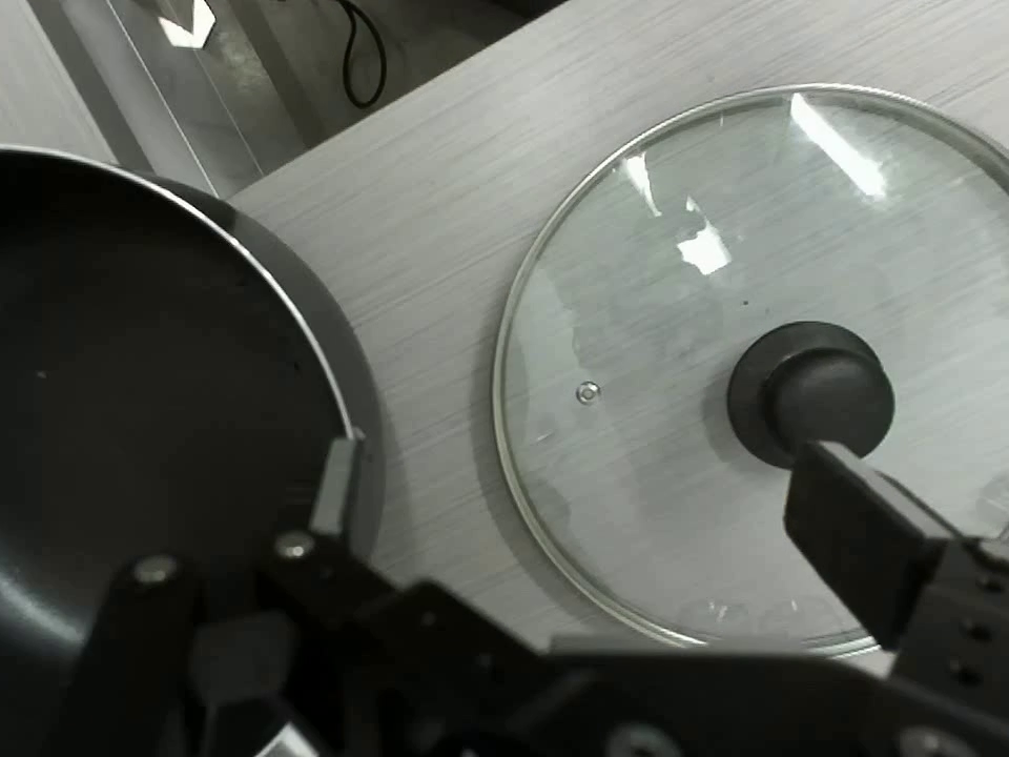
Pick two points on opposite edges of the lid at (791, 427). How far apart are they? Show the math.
Actual size ≈ 24.4 cm
Edge pixels: (778, 637), (813, 85)
Size in pixels = √((813 - 778)² + (637 - 85)²) = 553 px
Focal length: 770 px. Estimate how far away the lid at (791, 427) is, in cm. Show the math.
Distance from the camera = focal length · actual size / size in pixels = 770 · 24.4 / 553 = 34.0 cm
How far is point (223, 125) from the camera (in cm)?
37.8
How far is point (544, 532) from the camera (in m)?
0.36
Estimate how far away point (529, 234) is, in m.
0.34
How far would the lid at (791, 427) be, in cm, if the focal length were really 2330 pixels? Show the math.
Distance from the camera = focal length · actual size / size in pixels = 2330 · 24.4 / 553 = 102.8 cm
